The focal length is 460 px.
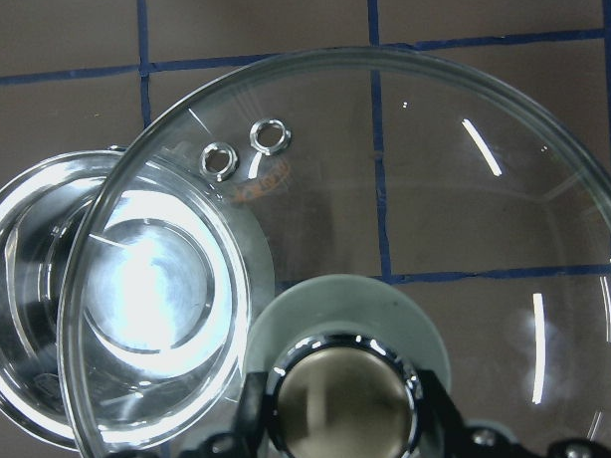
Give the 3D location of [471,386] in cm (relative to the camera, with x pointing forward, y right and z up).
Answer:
(47.6, 17.2, -16.4)

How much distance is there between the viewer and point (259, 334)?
0.521 feet

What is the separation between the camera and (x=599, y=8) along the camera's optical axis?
18.07 inches

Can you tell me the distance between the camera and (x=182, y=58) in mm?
483

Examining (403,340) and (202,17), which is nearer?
(403,340)

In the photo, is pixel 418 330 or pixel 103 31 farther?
pixel 103 31

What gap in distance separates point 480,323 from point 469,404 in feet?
0.283

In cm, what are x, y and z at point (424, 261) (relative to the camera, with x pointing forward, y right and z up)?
(47.5, 12.3, -3.3)

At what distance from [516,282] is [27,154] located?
53.4 cm

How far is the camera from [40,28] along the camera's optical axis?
490mm

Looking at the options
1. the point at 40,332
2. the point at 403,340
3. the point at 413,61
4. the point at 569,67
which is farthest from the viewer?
the point at 569,67

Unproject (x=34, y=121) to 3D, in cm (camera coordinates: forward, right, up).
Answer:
(49.4, -29.1, 11.5)

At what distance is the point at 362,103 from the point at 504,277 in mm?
228

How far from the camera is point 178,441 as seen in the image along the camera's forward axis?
0.365 m

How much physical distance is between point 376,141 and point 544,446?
359 millimetres

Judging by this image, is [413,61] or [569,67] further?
[569,67]

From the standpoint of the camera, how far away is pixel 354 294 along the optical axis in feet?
0.503

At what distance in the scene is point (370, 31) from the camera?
472 mm

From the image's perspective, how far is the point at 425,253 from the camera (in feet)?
1.556

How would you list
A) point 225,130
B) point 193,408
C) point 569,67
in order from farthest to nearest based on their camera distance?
1. point 569,67
2. point 193,408
3. point 225,130

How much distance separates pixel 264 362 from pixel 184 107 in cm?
11.1

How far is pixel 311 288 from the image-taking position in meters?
0.156

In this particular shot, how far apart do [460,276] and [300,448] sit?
379 millimetres
